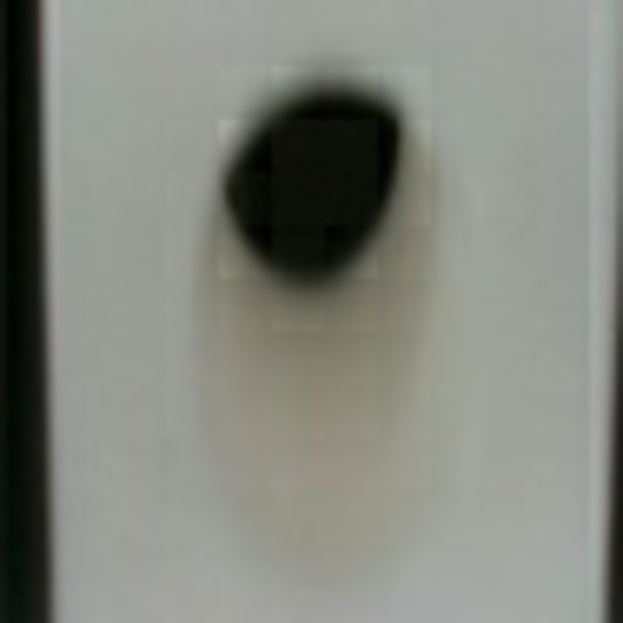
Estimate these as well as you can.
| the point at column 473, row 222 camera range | 0.06 metres |
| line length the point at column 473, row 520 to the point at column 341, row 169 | 0.03 metres |
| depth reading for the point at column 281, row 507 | 0.06 metres |
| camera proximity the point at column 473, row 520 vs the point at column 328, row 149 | The point at column 473, row 520 |
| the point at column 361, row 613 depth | 0.06 metres |
